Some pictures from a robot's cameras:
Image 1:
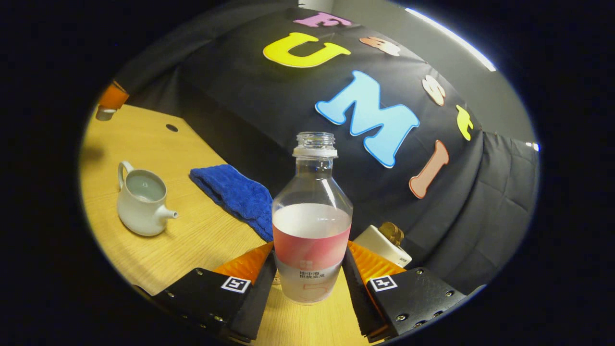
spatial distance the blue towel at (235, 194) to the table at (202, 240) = 6 inches
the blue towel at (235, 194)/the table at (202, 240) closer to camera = the table
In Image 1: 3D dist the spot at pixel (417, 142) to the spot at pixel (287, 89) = 22 inches
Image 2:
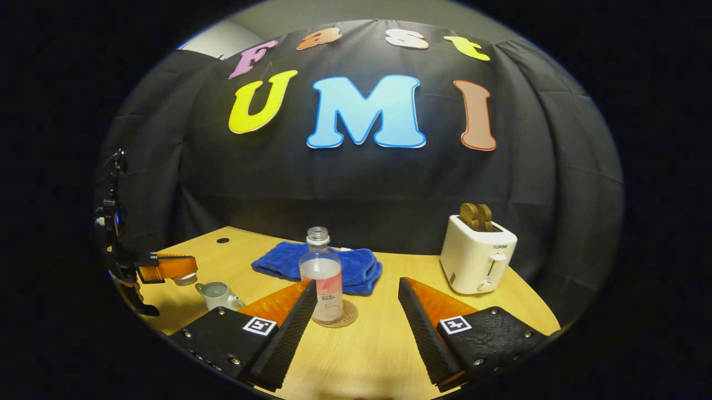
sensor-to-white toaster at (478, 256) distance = 11 inches
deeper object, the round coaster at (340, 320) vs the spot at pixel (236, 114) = the spot at pixel (236, 114)
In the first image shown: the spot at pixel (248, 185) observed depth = 16 inches
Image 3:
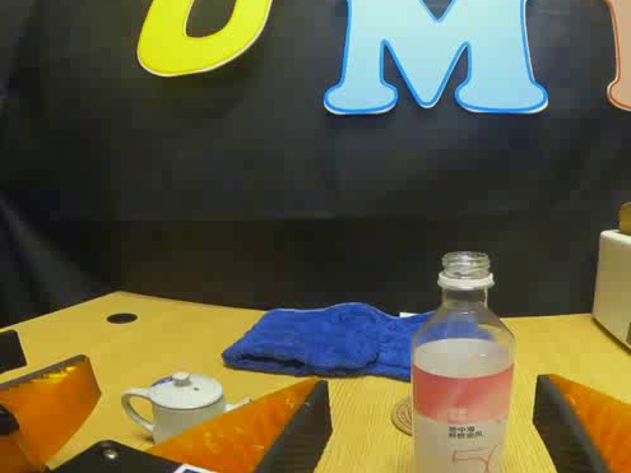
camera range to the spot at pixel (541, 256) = 23 inches
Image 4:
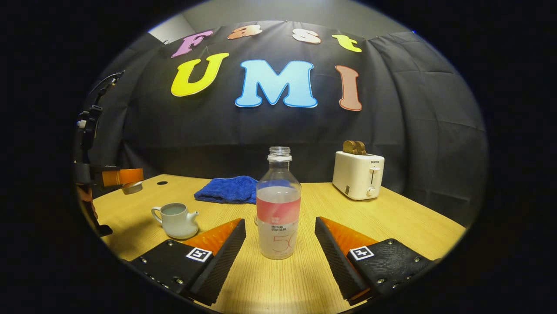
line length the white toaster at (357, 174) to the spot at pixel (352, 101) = 17 inches
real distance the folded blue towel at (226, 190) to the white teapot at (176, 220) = 9 inches
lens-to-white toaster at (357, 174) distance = 15 inches
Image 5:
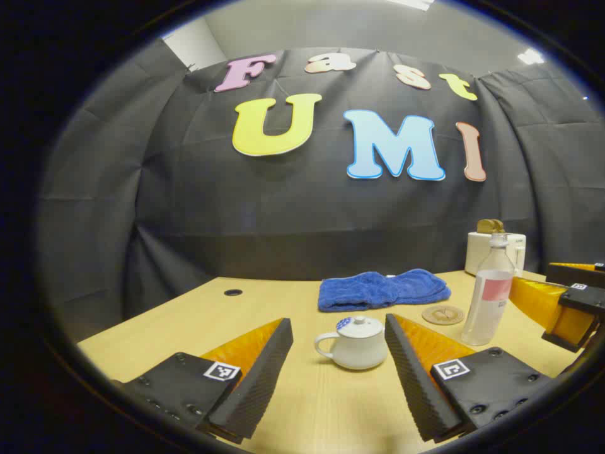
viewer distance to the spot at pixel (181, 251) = 29 inches
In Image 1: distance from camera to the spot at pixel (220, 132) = 20 inches
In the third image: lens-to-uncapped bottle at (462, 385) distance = 7 inches
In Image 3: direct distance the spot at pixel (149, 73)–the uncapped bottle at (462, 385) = 31 inches
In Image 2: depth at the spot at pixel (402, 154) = 19 inches
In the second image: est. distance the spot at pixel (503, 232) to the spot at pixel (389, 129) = 17 inches
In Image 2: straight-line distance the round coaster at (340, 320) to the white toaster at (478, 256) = 11 inches
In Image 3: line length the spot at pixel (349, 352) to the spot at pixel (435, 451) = 10 inches
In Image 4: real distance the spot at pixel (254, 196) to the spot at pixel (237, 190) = 2 inches
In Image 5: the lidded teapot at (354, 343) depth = 8 inches
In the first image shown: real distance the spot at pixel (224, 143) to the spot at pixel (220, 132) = 2 inches
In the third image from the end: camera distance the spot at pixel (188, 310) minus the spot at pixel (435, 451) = 21 inches
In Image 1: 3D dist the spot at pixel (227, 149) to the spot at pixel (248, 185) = 9 inches
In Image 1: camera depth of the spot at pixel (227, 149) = 20 inches
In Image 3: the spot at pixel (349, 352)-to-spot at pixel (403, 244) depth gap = 7 inches
